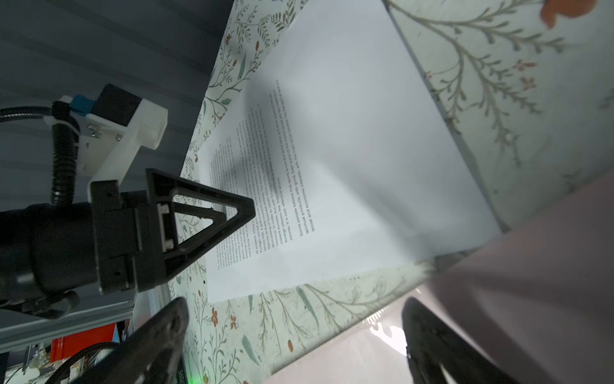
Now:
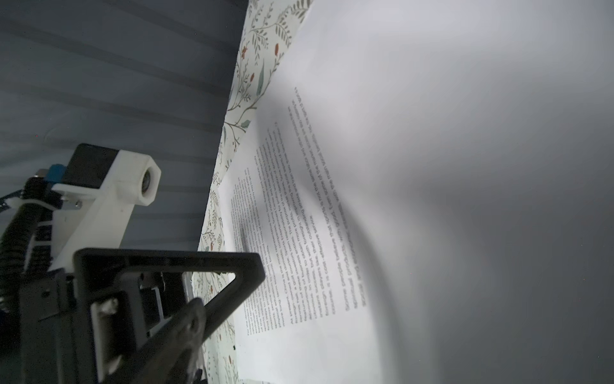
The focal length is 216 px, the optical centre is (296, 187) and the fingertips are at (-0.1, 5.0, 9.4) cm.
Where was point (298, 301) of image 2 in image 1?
[264, 237]
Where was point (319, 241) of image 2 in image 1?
[282, 195]
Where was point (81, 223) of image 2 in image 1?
[112, 151]
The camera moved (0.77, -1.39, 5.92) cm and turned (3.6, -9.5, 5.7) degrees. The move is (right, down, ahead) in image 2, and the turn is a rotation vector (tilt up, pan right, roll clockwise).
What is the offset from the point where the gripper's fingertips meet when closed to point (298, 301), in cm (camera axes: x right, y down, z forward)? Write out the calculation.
Match in image 1: (264, 237)
Lens distortion: small
Without the rotation = (264, 237) rotated by (-3.6, 9.5, -5.7) degrees = (306, 252)
Parallax in y = 252 - 301 = -49 px
Pixels from centre = 252 - 187 = 65 px
Depth = (focal length * move down - pixels from centre * move ahead) / parallax = (216 * (-1.39) - 65 * 5.92) / (-49) = (-300.24 - 384.8) / (-49) = -685.04 / (-49) = 14.0 cm
Right of the camera: about 0.2 cm
Down from the camera: about 7.0 cm
From the fingertips = (right, down, depth) - fingertips = (0.2, 7.0, 14.0) - (-0.1, 5.0, 9.4) = (0.3, 2.0, 4.6) cm
Would closing now pinch that exact spot? no
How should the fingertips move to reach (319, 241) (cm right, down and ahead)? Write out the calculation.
Match in image 1: (282, 195)
Lens distortion: small, but non-square pixels can throw off triangulation
Depth by eye: about 13.5 cm
Right of the camera: about 1.5 cm
Down from the camera: about 3.2 cm
From the fingertips = (right, down, depth) - fingertips = (1.5, 3.2, 13.5) - (-0.1, 5.0, 9.4) = (1.6, -1.8, 4.1) cm
Would closing now pinch that exact spot? no
